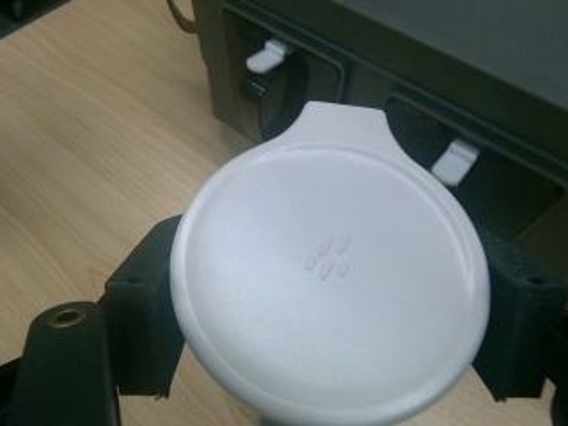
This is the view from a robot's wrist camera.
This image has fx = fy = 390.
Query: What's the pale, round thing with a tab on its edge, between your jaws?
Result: A white lid
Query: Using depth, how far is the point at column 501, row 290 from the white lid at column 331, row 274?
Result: About 3.6 cm.
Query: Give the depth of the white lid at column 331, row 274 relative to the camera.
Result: About 8.2 cm.
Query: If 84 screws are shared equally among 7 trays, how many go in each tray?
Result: Each tray gets 12 screws.
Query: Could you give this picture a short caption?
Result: Gripper holding a round white lid
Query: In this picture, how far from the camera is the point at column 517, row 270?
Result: About 8.1 cm.
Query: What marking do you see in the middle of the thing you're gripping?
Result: A cluster of small slanted dashes
